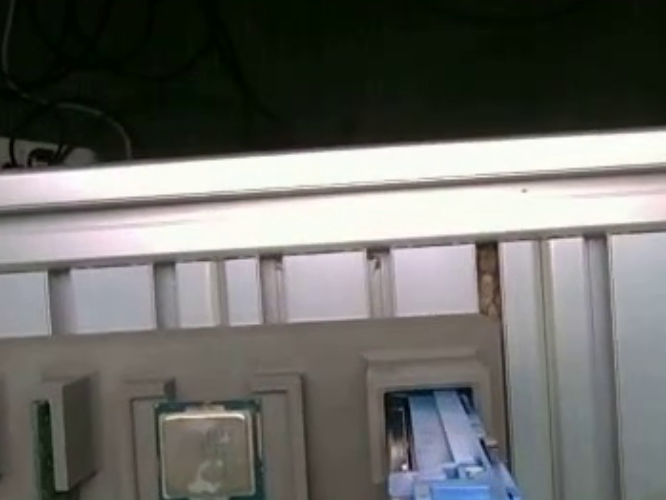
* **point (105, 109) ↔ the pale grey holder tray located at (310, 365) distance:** 967 mm
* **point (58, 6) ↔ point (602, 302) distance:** 1085 mm
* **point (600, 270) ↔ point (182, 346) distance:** 154 mm
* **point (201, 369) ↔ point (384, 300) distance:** 70 mm
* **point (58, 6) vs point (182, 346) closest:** point (182, 346)
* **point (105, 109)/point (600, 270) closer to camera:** point (600, 270)
